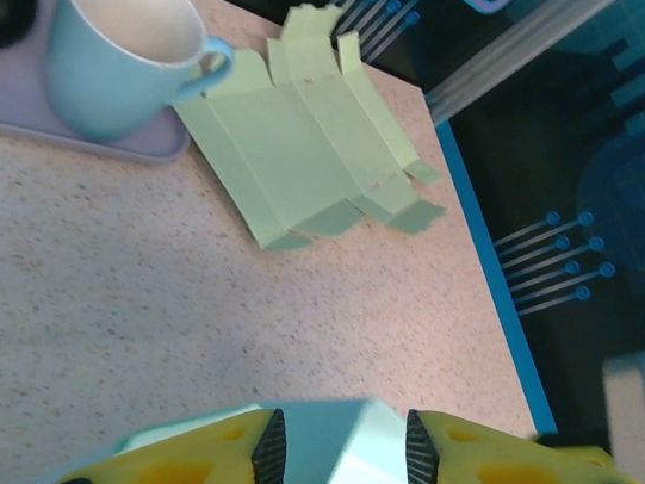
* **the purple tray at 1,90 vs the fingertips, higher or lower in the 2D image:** Higher
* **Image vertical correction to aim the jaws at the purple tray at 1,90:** Up
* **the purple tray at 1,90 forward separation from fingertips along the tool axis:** 25.4 centimeters
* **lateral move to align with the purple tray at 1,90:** 23.2 centimeters to the left
